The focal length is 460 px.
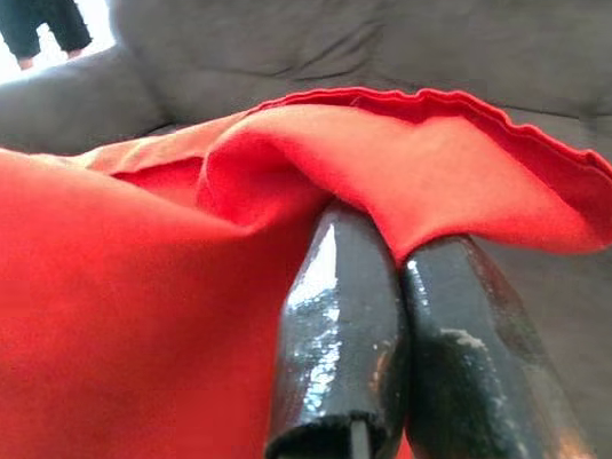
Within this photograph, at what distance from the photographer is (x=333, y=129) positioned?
0.078 metres

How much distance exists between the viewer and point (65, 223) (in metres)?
0.090

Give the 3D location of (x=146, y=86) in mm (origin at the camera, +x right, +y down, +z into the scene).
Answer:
(-349, -314, 1017)

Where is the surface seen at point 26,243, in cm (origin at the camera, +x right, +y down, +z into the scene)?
(-5.3, 0.3, 9.0)

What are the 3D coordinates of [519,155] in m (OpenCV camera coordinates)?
(0.037, -0.013, 0.078)

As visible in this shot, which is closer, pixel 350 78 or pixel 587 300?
pixel 587 300

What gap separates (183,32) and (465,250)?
1.012m

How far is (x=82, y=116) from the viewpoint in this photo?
0.907m

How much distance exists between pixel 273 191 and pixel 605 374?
1.588ft

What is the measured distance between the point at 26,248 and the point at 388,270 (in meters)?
0.070

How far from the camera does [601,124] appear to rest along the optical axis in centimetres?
64.9

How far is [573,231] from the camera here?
75 mm

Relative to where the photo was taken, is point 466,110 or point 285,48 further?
point 285,48

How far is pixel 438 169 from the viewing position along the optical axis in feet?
0.238

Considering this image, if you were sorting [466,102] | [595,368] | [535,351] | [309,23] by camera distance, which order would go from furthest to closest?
1. [309,23]
2. [595,368]
3. [466,102]
4. [535,351]

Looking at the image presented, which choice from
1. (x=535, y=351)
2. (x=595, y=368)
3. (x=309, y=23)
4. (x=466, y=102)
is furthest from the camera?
(x=309, y=23)

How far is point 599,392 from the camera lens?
427 mm

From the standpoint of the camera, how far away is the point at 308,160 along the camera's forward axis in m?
0.078

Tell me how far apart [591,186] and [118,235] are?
0.085 m

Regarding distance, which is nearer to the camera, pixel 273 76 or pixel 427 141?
pixel 427 141

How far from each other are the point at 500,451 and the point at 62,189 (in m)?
0.088

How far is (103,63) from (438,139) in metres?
1.086

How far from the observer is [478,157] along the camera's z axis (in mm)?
74
